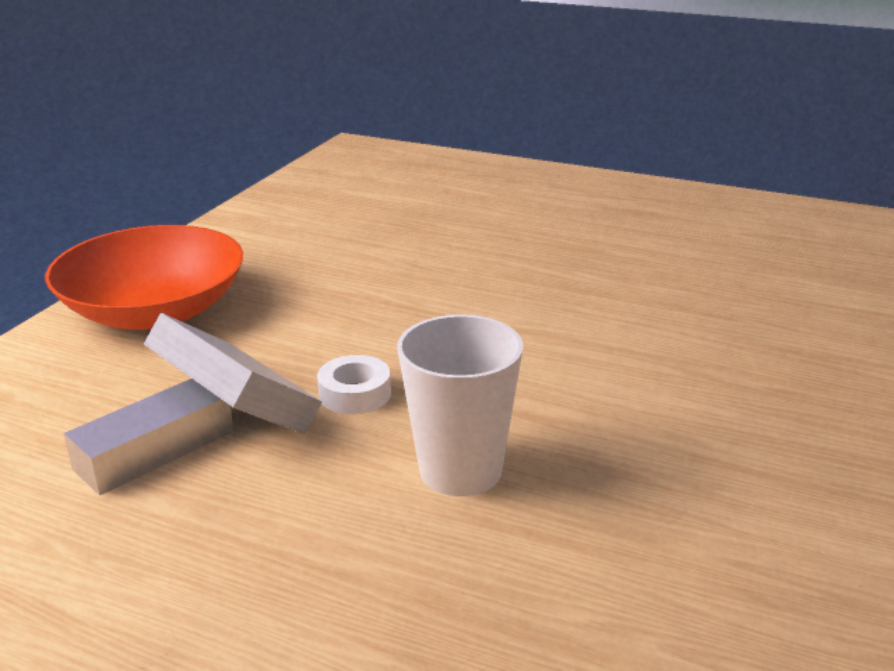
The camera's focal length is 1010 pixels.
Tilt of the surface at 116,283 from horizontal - 34°
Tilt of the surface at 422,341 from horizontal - 83°
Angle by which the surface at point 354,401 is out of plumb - 0°
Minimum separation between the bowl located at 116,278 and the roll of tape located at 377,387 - 5.2in
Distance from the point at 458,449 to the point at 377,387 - 5.1in
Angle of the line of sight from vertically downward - 61°
